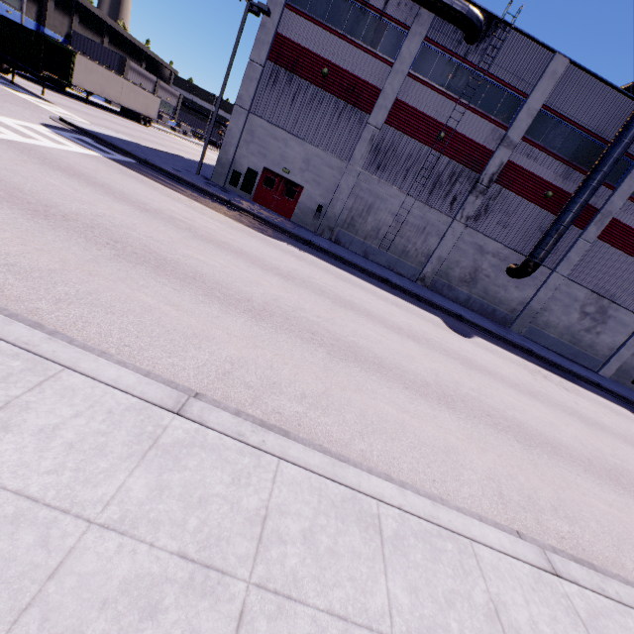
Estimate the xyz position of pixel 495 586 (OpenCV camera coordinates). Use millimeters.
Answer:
(1911, 2886, 3389)

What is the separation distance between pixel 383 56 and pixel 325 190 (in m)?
8.08

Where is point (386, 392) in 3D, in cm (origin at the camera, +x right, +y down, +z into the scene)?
(148, 161, 673)

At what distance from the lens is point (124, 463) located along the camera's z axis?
2.79 m

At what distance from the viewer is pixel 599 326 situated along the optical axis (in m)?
23.3

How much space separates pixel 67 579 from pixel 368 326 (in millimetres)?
8807

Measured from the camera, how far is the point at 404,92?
758 inches

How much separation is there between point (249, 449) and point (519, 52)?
999 inches

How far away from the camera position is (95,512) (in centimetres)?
238

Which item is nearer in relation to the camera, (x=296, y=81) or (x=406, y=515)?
(x=406, y=515)

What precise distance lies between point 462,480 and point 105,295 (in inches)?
262

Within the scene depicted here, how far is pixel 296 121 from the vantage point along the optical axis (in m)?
20.2

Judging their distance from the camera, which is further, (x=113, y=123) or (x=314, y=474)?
(x=113, y=123)

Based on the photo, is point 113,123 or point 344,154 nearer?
point 344,154

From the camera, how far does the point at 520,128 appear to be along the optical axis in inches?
758

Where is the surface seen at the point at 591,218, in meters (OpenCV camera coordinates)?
(18.10, -6.49, 20.88)

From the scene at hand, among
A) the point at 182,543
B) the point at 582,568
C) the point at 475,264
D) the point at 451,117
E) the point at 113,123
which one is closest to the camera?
the point at 182,543

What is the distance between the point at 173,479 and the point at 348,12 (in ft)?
80.8

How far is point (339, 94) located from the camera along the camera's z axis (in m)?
19.5

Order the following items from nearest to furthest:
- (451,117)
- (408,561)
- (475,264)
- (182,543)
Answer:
(182,543)
(408,561)
(451,117)
(475,264)

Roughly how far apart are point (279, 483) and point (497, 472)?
4.76m

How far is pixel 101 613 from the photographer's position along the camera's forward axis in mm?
1948

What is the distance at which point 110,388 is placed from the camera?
3400 mm
